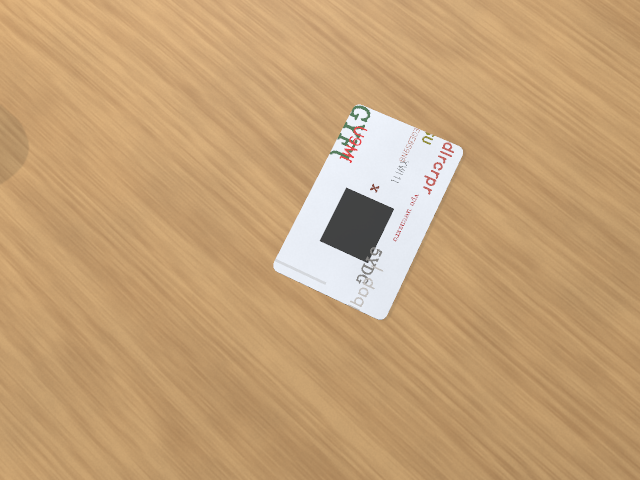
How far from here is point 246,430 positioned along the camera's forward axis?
12.25 inches

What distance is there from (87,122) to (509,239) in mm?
199

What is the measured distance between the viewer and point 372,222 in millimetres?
329

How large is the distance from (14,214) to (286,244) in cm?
12.5

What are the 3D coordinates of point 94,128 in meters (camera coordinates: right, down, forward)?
(-0.105, -0.052, 0.350)

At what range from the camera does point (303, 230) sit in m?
0.330

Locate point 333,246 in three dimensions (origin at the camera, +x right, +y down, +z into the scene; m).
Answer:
(0.006, 0.003, 0.328)

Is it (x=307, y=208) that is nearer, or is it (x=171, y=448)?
(x=171, y=448)

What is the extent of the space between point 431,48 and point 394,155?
0.056 meters

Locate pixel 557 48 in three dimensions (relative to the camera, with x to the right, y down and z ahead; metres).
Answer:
(0.109, -0.088, 0.346)

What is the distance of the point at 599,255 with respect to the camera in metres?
0.320

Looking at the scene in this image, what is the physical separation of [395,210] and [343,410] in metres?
0.089

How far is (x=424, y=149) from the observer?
336 millimetres

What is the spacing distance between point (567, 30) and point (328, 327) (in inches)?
6.92

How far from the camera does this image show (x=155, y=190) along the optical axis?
0.340 metres

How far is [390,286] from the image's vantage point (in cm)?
32.2

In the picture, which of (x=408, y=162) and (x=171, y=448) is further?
(x=408, y=162)

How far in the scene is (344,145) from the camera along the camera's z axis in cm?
33.9

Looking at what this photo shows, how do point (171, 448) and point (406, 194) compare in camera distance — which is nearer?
point (171, 448)

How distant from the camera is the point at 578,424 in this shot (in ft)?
0.996

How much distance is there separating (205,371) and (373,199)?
0.104 m
